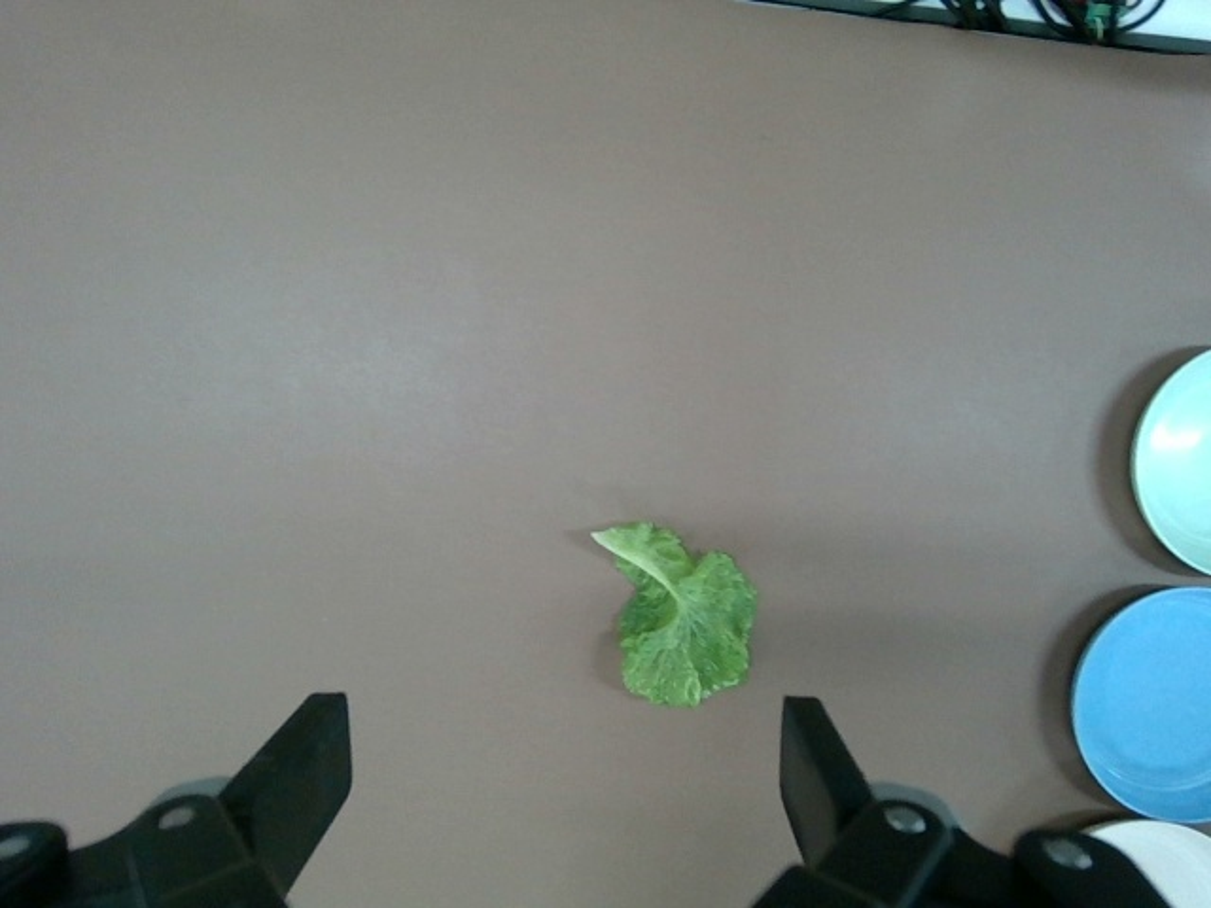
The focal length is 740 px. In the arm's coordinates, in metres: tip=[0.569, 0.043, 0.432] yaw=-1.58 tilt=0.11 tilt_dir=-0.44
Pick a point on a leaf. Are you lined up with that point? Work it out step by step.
Leaf: pixel (687, 615)
Spot straight below the gripper: (577, 542)
Gap right in the picture ≈ 0.088 m
Gap up in the picture ≈ -0.060 m
Picture right, in the arm's axes = (cos(yaw), sin(yaw)) = (cos(-1.58), sin(-1.58)) = (-0.009, -1.000)
Picture up, in the arm's axes = (-sin(yaw), cos(yaw)) = (1.000, -0.009)
Move = gap right * picture right + gap up * picture up = 0.088 * (-0.009, -1.000) + (-0.060) * (1.000, -0.009) = (-0.061, -0.087) m
Target = tip + move = (0.569, 0.043) + (-0.061, -0.087) = (0.508, -0.044) m
Length of the move = sqrt((-0.061)^2 + (-0.087)^2) = 0.106 m
Lined up (within 0.02 m)? 0.106 >= 0.02, so no
